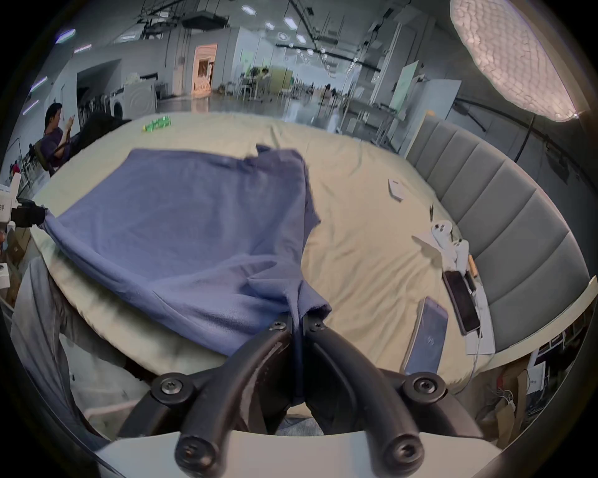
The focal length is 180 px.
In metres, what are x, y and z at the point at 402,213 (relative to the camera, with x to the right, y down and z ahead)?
(0.291, -0.073, 0.442)

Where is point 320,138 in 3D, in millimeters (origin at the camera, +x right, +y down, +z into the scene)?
(98, -461, 724)

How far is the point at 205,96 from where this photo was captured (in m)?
4.23

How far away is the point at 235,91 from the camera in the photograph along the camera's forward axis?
4205 millimetres

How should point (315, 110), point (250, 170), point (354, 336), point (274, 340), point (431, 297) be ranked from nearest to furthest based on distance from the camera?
point (274, 340) → point (354, 336) → point (431, 297) → point (250, 170) → point (315, 110)

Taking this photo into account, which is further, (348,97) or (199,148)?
(348,97)

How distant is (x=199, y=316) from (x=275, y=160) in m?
0.38

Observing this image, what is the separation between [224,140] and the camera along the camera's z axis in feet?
1.73

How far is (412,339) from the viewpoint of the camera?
213 millimetres

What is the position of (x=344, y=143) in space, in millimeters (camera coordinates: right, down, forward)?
(222, -466, 763)

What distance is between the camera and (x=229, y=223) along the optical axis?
28.6cm

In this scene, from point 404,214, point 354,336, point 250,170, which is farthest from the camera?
point 404,214

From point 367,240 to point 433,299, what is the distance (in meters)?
0.18

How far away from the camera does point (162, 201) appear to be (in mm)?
283

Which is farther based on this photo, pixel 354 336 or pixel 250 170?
pixel 250 170

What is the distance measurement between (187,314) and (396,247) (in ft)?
1.25

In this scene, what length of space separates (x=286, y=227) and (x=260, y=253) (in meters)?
0.06

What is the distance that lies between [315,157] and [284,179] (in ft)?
0.76

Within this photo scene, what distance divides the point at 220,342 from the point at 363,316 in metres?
0.19

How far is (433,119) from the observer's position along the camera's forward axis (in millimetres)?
636

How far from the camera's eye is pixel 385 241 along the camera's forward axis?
348mm

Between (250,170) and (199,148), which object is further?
(199,148)

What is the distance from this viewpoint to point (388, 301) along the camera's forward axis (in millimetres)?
254
